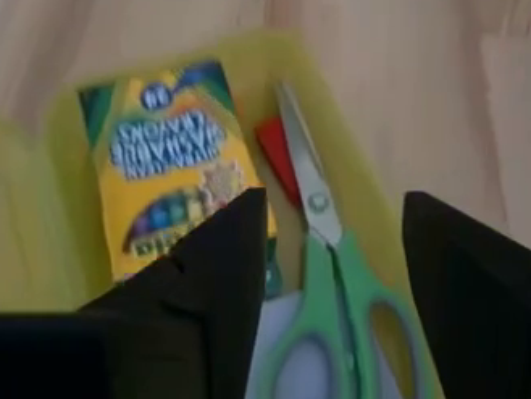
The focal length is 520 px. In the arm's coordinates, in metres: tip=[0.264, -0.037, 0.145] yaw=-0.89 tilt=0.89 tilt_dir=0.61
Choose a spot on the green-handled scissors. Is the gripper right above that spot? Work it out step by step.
Green-handled scissors: pixel (333, 294)
Spot straight below the gripper: (290, 339)
Error right in the image ≈ 0.020 m
Error up in the image ≈ 0.020 m
Image right, in the arm's axes = (cos(yaw), sin(yaw)) = (cos(-0.89), sin(-0.89)) = (0.629, -0.777)
Image up, in the arm's axes = (-sin(yaw), cos(yaw)) = (0.777, 0.629)
Move = error right * image right + error up * image up = 0.020 * (0.629, -0.777) + 0.020 * (0.777, 0.629) = (0.028, -0.003) m
New position = tip + move = (0.264, -0.037) + (0.028, -0.003) = (0.292, -0.040) m
Length of the move = sqrt(0.028^2 + (-0.003)^2) = 0.028 m
Lined up (within 0.02 m)? 0.028 >= 0.02, so no
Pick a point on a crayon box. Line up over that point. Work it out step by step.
Crayon box: pixel (160, 163)
Spot straight below the gripper: (290, 339)
Error right in the image ≈ -0.064 m
Error up in the image ≈ 0.071 m
Image right, in the arm's axes = (cos(yaw), sin(yaw)) = (cos(-0.89), sin(-0.89)) = (0.629, -0.777)
Image up, in the arm's axes = (-sin(yaw), cos(yaw)) = (0.777, 0.629)
Move = error right * image right + error up * image up = -0.064 * (0.629, -0.777) + 0.071 * (0.777, 0.629) = (0.015, 0.094) m
New position = tip + move = (0.264, -0.037) + (0.015, 0.094) = (0.279, 0.057) m
Length of the move = sqrt(0.015^2 + 0.094^2) = 0.095 m
Already lined up (within 0.02 m)? 0.095 >= 0.02, so no
